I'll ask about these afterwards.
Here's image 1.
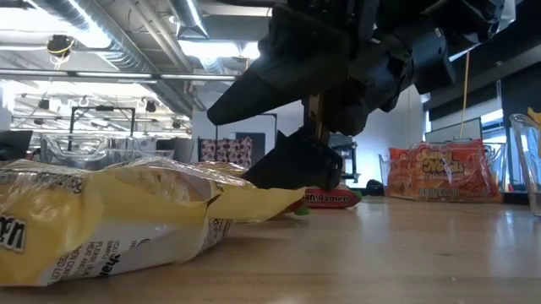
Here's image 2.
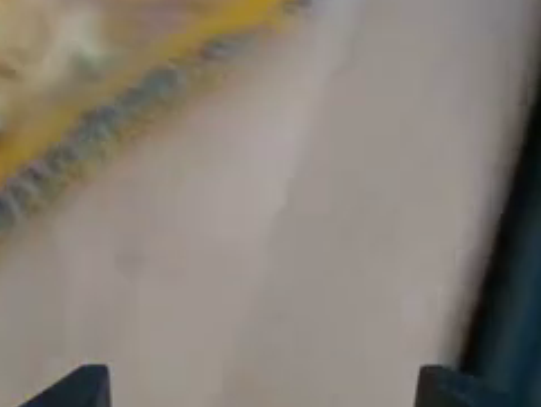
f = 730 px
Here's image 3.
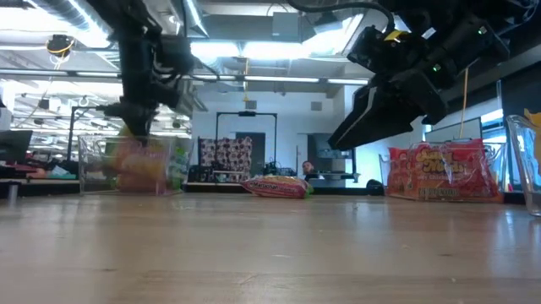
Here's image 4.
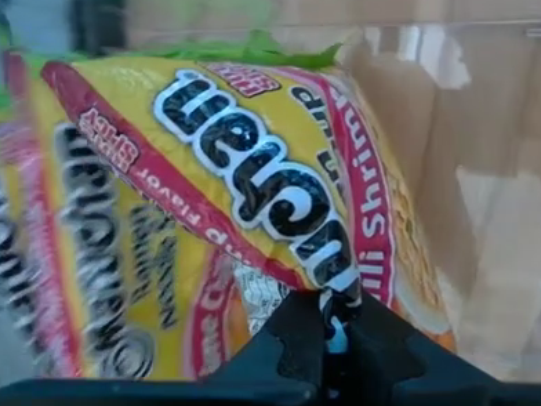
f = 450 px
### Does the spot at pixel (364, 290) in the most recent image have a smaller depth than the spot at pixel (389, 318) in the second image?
yes

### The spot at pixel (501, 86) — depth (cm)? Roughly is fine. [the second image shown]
about 20 cm

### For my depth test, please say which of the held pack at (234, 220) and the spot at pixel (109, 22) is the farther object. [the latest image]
the spot at pixel (109, 22)

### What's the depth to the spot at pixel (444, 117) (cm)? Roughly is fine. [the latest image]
about 18 cm

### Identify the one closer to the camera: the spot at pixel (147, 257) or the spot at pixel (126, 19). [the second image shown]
the spot at pixel (126, 19)

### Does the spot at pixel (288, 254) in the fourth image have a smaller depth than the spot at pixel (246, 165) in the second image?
yes

